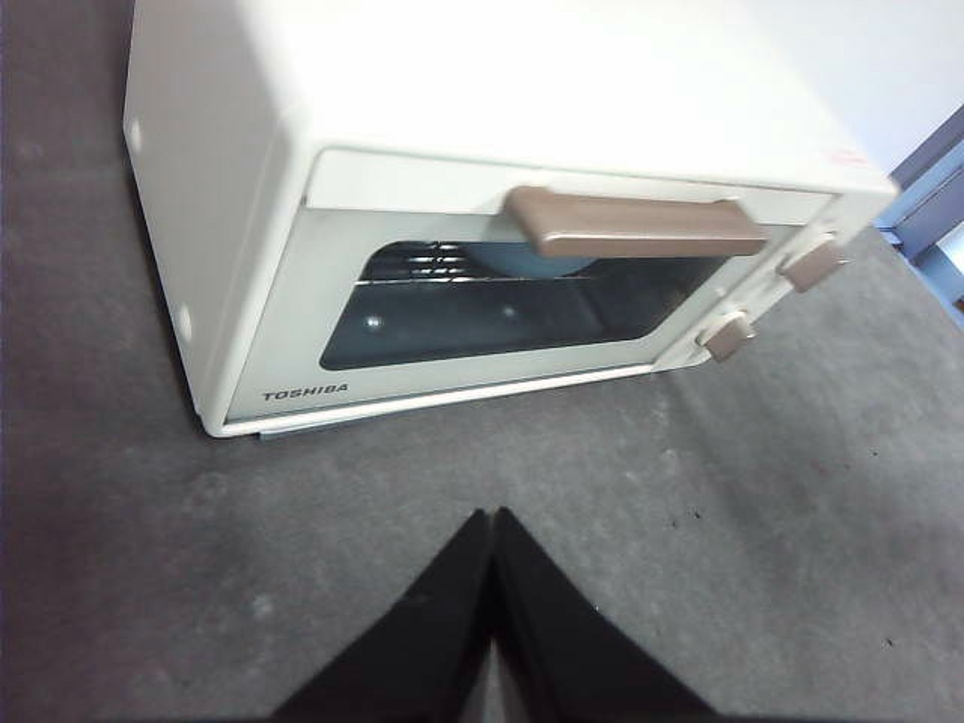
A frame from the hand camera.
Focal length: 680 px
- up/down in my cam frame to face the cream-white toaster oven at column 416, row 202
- Up.
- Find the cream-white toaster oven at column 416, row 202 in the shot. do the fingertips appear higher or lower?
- Lower.
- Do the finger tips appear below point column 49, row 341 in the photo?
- Yes.
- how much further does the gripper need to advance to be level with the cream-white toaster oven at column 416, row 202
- 13.1 cm.
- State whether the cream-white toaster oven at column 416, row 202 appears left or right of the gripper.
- Left.
